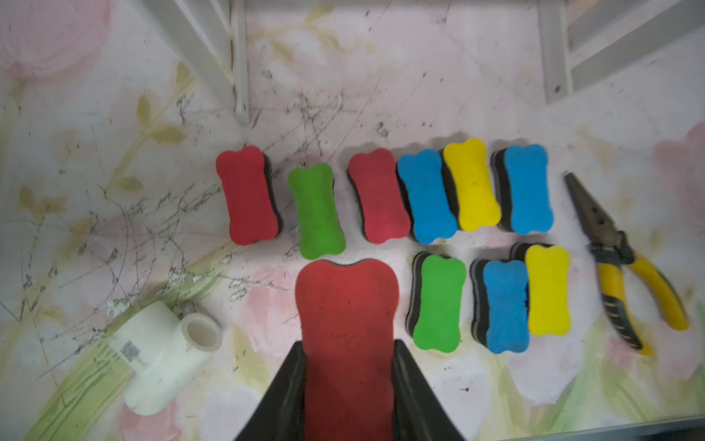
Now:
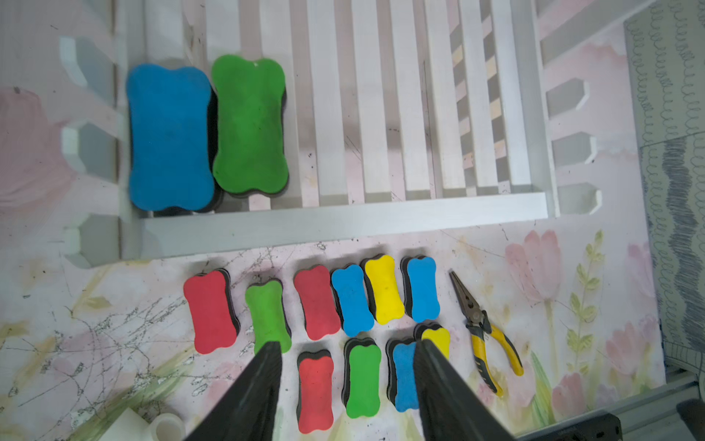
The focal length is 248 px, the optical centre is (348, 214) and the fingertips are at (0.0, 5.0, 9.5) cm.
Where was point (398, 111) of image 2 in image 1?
out of view
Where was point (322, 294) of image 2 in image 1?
[385, 184]
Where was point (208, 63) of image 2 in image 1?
out of view
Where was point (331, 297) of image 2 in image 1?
[397, 189]
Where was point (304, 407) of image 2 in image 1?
[358, 330]
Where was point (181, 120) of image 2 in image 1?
out of view
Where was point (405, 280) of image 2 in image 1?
[500, 179]
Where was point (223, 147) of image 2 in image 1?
out of view
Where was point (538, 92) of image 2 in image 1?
out of view
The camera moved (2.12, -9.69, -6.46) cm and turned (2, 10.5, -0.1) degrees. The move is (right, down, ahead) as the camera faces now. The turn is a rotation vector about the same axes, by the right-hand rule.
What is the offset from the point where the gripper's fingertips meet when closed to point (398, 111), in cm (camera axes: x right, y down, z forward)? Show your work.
Match in image 1: out of view, so can't triangulate
Estimated depth ≈ 17.9 cm
Right of the camera ≈ 3.7 cm
Down from the camera ≈ -7.0 cm
Offset = (right, down, depth) − fingertips = (3.7, -7.0, 17.9) − (0.0, 5.0, 9.5) = (3.7, -12.0, 8.4) cm
Between the fingers? no
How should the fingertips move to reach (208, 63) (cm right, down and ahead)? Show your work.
Match in image 1: out of view, so can't triangulate
Estimated depth ≈ 14.9 cm
Right of the camera ≈ -8.4 cm
Down from the camera ≈ -8.5 cm
Offset = (right, down, depth) − fingertips = (-8.4, -8.5, 14.9) − (0.0, 5.0, 9.5) = (-8.4, -13.5, 5.4) cm
Between the fingers? no
